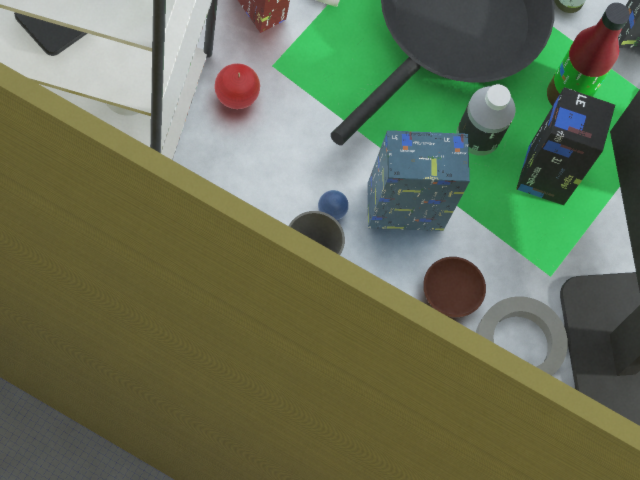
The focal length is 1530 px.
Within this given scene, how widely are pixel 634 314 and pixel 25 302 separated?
31.25 inches

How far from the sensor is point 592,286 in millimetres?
1982

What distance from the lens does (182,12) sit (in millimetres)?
1709

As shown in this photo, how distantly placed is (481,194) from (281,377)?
0.457 metres

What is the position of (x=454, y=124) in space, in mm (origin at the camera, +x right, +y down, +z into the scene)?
(181, -155, 2051)

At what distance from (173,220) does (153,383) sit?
637 millimetres

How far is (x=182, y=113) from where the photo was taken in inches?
78.89

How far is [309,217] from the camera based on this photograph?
1872mm

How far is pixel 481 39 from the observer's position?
2096 mm

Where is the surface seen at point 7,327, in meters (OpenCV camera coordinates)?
(-0.454, 0.127, 2.215)

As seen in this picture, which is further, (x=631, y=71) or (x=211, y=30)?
(x=631, y=71)

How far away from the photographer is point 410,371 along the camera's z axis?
1467mm

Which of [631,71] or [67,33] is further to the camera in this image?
[631,71]

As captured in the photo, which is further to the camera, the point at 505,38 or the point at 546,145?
the point at 505,38

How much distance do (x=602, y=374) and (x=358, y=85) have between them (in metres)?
0.501

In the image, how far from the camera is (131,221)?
151.7 cm

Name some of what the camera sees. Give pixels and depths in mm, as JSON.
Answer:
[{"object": "bottle", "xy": [487, 119], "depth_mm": 1953}]

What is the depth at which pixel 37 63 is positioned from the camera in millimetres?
1668
